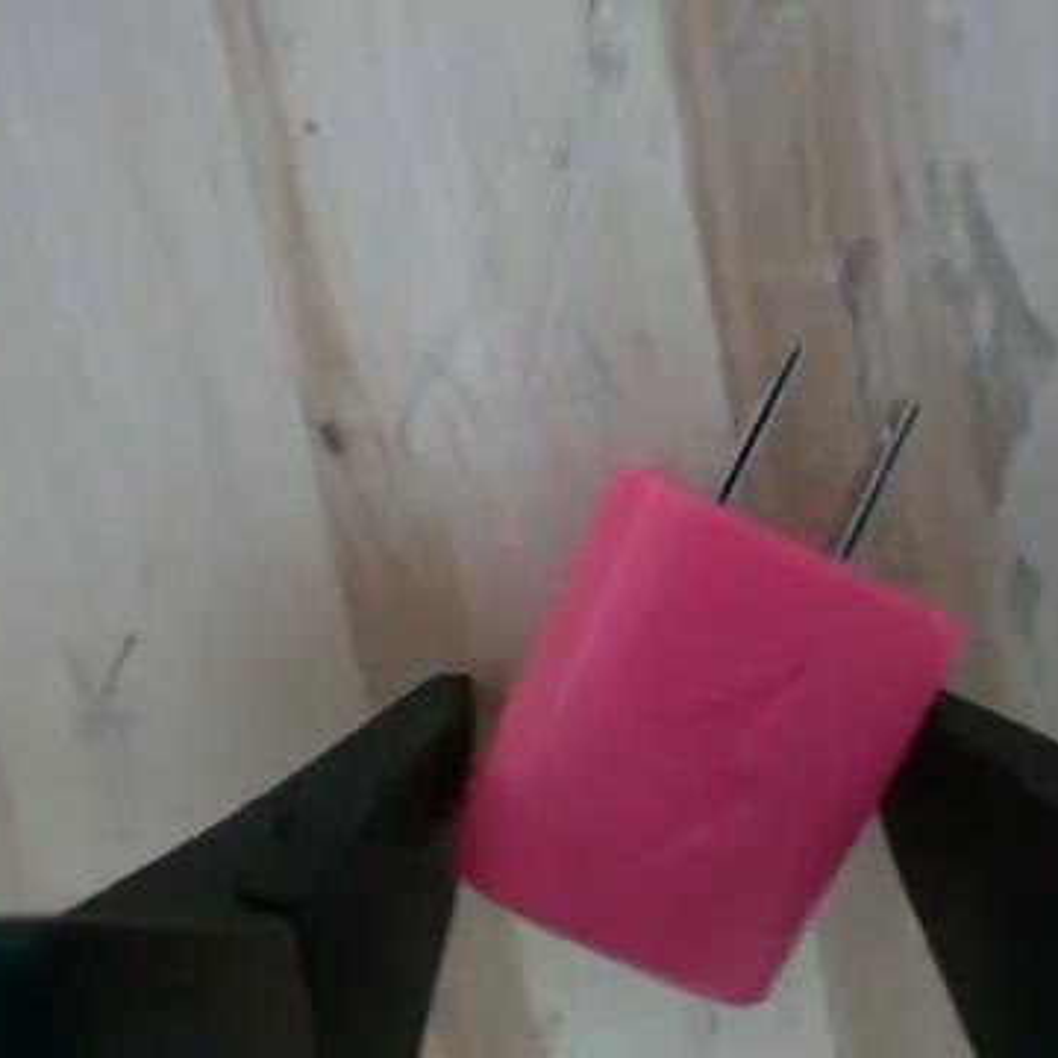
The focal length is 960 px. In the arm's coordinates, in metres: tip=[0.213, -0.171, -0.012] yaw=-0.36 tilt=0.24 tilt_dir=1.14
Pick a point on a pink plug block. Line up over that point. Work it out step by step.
Pink plug block: at (730, 680)
Spot straight below the gripper: (666, 705)
Gap right in the image ≈ 0.003 m
Gap up in the image ≈ 0.010 m
Image right, in the arm's axes = (cos(yaw), sin(yaw)) = (cos(-0.36), sin(-0.36)) = (0.936, -0.352)
Image up, in the arm's axes = (-sin(yaw), cos(yaw)) = (0.352, 0.936)
Move = gap right · image right + gap up · image up = 0.003 · (0.936, -0.352) + 0.010 · (0.352, 0.936) = (0.006, 0.008) m
Goal = tip + move = (0.213, -0.171) + (0.006, 0.008) = (0.219, -0.163) m
Length of the move = √(0.006² + 0.008²) = 0.010 m
Lined up before moving (within 0.02 m)? 0.010 < 0.02, so yes
